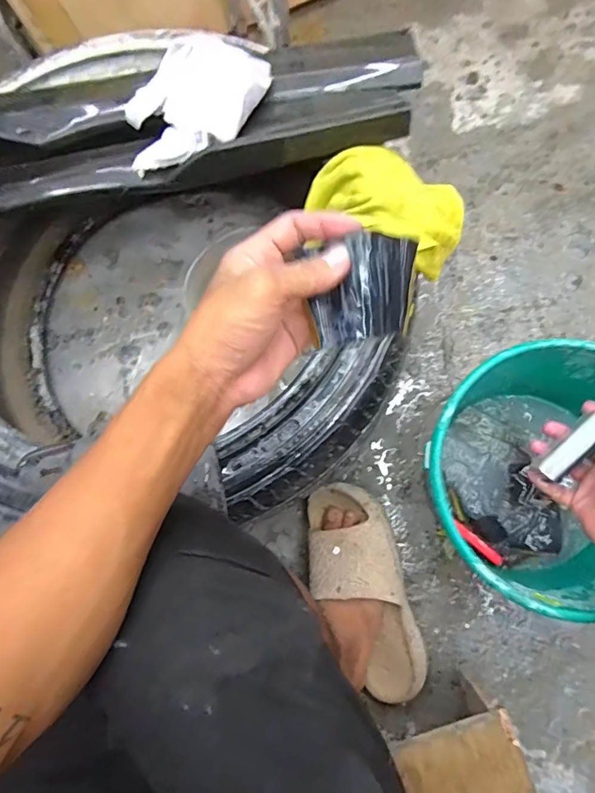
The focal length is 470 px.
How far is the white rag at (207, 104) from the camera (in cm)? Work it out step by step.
Opposite edges: (236, 47), (139, 176)
True span ~ 18.3 cm
Span in pixels = sqrt((236 - 139)**2 + (176 - 47)**2) = 161 px
Distance from the camera = focal length * true span / span in pixels = 470 * 18.3 / 161 = 53.4 cm
